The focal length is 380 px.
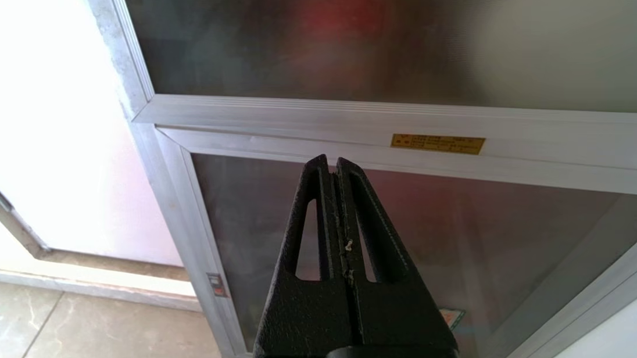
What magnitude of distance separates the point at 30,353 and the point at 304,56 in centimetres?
130.1

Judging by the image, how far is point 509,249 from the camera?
0.503 m

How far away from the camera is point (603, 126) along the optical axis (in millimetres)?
355

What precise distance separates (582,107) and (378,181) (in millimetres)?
204

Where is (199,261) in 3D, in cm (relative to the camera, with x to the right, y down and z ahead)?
(-20.4, 14.1, 63.0)

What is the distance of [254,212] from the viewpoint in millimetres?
512

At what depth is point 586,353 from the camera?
2.115ft

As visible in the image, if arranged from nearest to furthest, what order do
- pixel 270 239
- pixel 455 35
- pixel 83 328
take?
pixel 455 35 < pixel 270 239 < pixel 83 328

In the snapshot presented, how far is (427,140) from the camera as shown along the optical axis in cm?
37.9

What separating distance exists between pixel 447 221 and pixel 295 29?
0.979ft

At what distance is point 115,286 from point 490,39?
1253 millimetres

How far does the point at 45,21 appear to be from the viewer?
1.930 feet

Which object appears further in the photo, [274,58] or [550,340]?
[550,340]

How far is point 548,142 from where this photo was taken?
37.1cm

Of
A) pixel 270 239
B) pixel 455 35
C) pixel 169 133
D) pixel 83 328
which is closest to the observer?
pixel 455 35

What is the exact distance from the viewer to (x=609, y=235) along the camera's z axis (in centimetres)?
46.2

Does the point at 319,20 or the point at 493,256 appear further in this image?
the point at 493,256

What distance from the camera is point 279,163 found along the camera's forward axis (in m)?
0.436

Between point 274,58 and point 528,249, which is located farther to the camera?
point 528,249

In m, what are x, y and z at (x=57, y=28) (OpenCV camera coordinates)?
(-0.432, -0.249, 0.594)

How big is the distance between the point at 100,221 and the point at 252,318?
0.528m

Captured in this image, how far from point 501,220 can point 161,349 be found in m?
1.049

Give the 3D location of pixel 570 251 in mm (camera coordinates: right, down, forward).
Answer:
(320, 92, 490)
